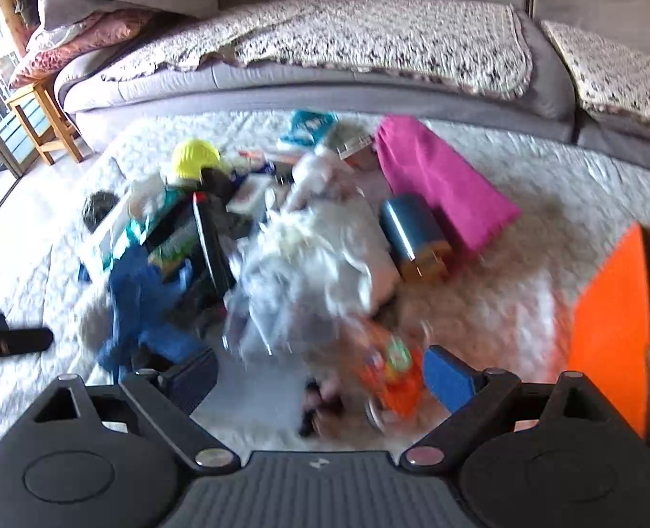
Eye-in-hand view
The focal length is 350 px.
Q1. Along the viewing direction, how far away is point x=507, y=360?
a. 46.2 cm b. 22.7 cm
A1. b. 22.7 cm

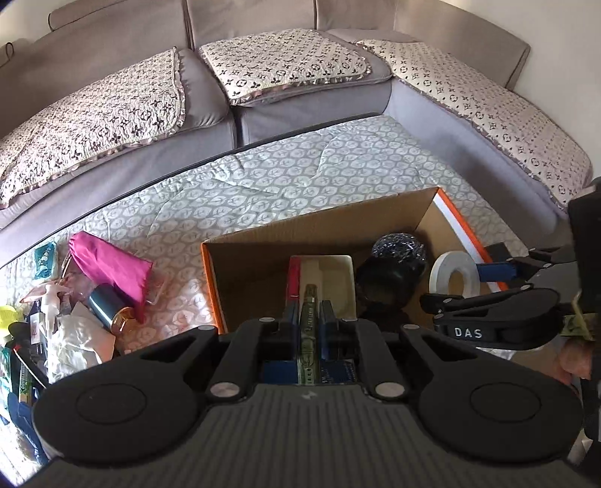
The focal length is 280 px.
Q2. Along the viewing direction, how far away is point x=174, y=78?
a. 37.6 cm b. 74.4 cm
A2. b. 74.4 cm

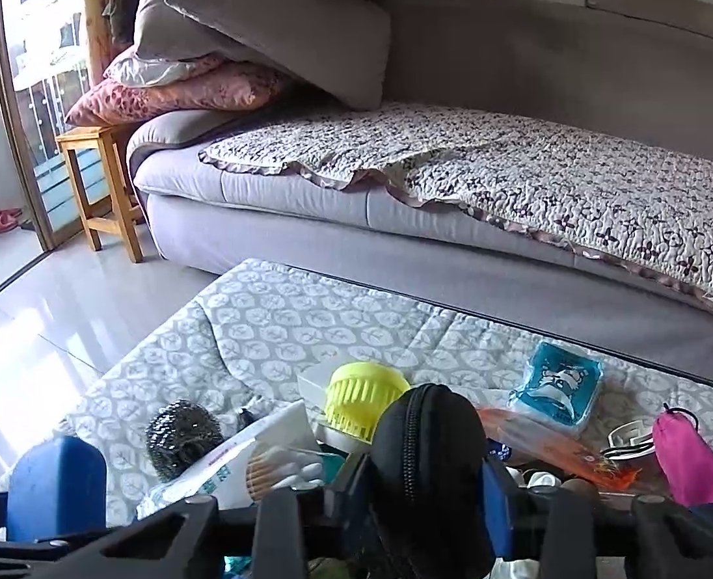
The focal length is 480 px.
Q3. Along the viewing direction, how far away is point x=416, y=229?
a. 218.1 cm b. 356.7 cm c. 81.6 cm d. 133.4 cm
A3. c. 81.6 cm

